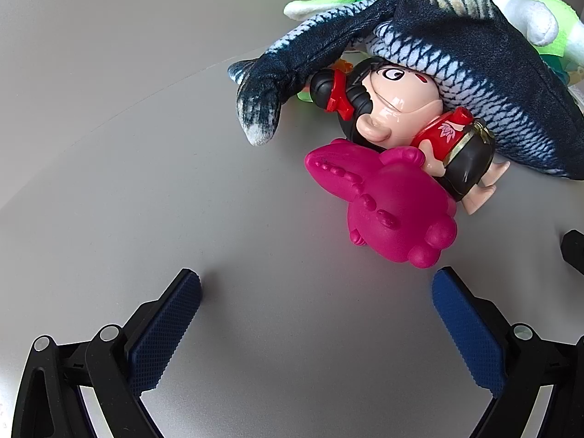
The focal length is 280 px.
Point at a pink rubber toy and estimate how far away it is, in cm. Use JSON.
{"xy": [401, 213], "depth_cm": 9.2}
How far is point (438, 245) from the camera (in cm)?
9.5
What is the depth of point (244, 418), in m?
0.08
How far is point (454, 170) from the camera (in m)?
0.11
